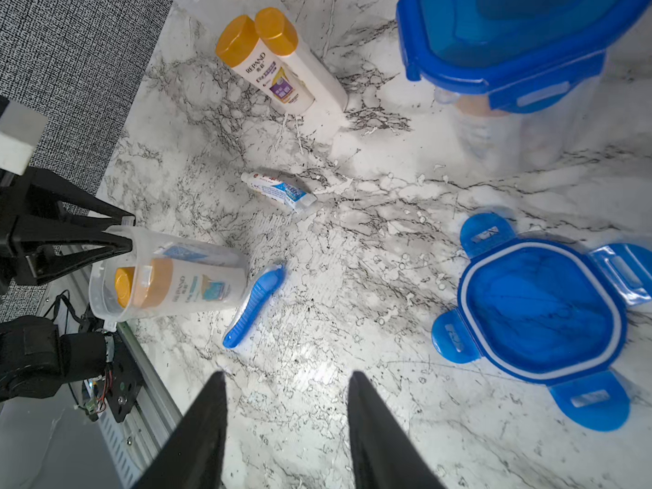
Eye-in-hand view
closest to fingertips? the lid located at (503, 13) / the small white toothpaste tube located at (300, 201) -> lid
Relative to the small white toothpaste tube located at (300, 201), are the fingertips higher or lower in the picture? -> Lower.
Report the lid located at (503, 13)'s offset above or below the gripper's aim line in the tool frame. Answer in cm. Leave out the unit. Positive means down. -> -10.0
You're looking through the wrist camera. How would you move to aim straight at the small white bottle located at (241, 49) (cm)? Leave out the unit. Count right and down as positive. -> (-4.2, -8.8)
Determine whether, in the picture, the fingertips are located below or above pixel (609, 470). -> Above.
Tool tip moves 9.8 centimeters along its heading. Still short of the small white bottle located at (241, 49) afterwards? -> Yes.
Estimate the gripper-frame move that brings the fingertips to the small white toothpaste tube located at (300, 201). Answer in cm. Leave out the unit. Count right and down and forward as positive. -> (1.0, 4.3, 23.0)
